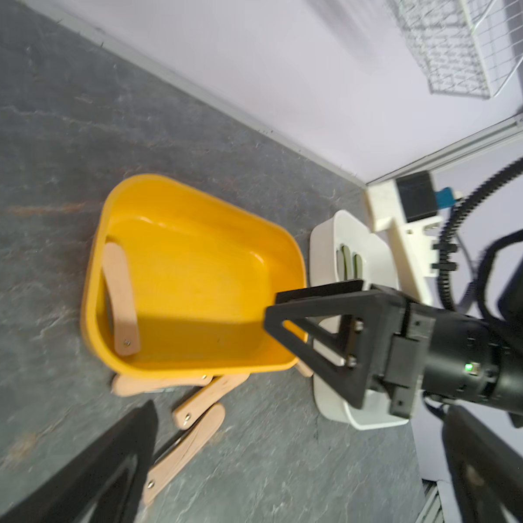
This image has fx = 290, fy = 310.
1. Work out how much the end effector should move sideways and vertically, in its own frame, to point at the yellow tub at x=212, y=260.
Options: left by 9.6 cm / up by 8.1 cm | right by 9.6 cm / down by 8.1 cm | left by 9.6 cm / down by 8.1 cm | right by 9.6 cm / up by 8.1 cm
left by 9.6 cm / down by 8.1 cm
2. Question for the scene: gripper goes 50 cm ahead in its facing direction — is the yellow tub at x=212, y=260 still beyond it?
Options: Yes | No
No
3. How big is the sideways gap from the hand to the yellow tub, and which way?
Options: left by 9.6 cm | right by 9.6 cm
left by 9.6 cm
